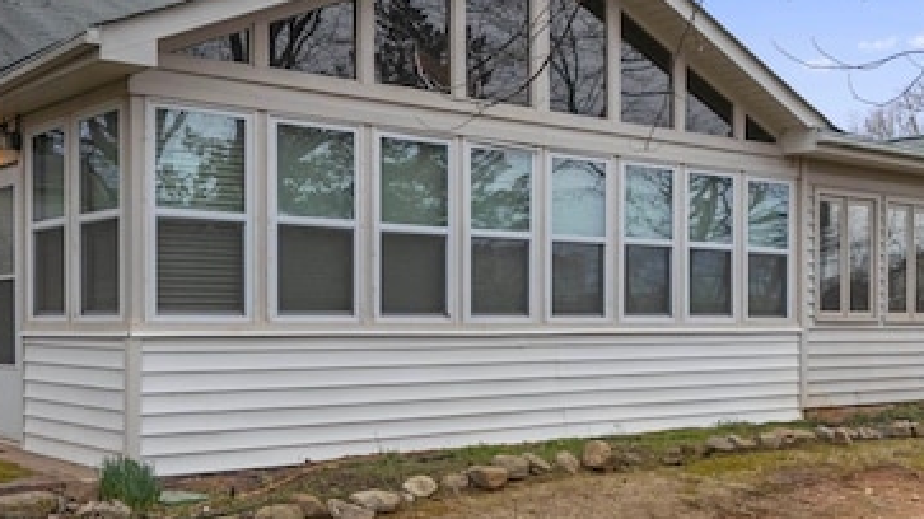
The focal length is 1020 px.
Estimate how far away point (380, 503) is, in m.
5.88
